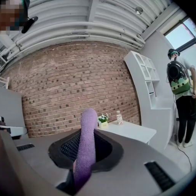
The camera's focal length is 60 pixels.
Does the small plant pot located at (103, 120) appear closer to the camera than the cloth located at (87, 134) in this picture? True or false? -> False.
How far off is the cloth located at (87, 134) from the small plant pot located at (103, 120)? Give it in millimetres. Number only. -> 679
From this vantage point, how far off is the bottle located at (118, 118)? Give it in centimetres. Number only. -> 70.1
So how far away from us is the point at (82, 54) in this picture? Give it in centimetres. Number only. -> 93.6
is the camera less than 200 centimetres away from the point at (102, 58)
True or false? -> True.
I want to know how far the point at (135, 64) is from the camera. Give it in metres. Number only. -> 0.971
